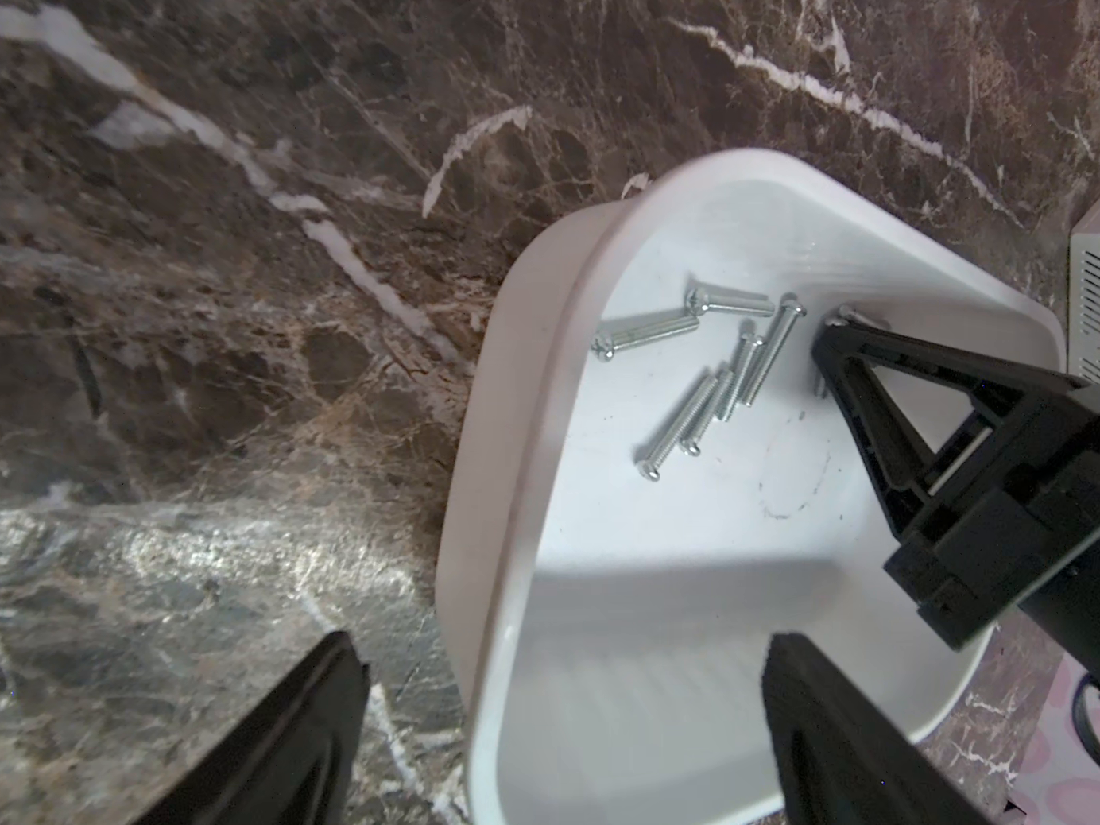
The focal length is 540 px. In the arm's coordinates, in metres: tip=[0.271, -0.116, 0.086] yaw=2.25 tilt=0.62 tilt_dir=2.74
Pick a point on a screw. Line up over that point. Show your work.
Screw: at (648, 463)
Going straight down, the gripper lands at: (456, 526)
Offset right in the picture ≈ 0.076 m
Offset up in the picture ≈ -0.003 m
Picture right, in the arm's axes = (cos(yaw), sin(yaw)) = (cos(2.25), sin(2.25)) = (-0.628, 0.778)
Picture up, in the arm's axes = (-sin(yaw), cos(yaw)) = (-0.778, -0.628)
Move = offset right × picture right + offset up × picture up = 0.076 × (-0.628, 0.778) + (-0.003) × (-0.778, -0.628) = (-0.045, 0.061) m
Goal = tip + move = (0.271, -0.116) + (-0.045, 0.061) = (0.226, -0.055) m
Length of the move = √((-0.045)² + 0.061²) = 0.076 m
Lined up already (within 0.02 m)? 0.076 ≥ 0.02, so no
